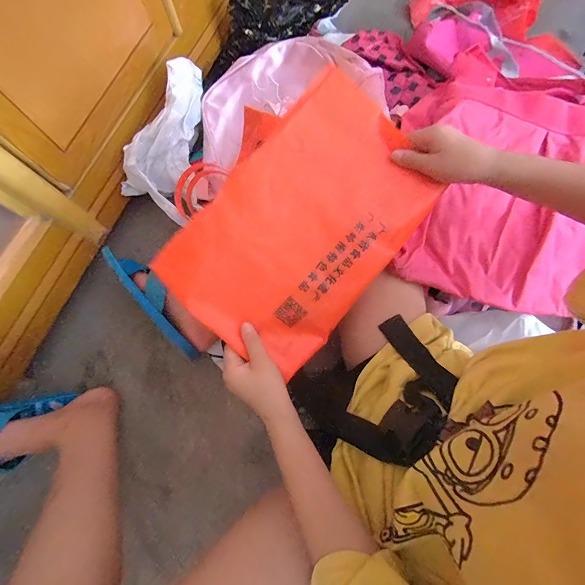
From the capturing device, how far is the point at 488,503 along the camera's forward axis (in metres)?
0.189

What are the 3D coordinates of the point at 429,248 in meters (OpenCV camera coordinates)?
(0.182, -0.058, 0.397)

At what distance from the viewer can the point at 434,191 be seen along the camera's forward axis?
331 mm

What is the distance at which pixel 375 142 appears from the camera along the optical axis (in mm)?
342

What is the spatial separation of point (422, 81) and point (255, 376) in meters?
0.540

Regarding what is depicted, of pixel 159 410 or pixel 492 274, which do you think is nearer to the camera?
pixel 492 274

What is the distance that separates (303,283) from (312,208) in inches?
3.32

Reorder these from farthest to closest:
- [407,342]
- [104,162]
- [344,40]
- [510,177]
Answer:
1. [344,40]
2. [104,162]
3. [407,342]
4. [510,177]

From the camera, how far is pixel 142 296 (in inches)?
17.95

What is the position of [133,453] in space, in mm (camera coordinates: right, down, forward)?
(-221, 225, 418)

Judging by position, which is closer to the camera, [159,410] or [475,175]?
[475,175]

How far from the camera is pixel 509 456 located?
20.3cm

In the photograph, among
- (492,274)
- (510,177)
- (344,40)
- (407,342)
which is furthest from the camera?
(344,40)

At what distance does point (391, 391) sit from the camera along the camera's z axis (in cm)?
34.5

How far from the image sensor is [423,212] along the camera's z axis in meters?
0.334

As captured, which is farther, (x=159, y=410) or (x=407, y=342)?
(x=159, y=410)

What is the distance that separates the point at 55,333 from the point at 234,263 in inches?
16.48

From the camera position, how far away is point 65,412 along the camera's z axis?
1.376 ft

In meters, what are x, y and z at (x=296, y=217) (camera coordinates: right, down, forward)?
(0.005, -0.083, 0.335)

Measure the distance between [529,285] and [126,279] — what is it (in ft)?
1.911

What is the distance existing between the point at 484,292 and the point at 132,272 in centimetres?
51.5

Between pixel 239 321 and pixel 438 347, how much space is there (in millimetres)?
246

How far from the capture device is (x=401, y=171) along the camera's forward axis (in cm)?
34.0
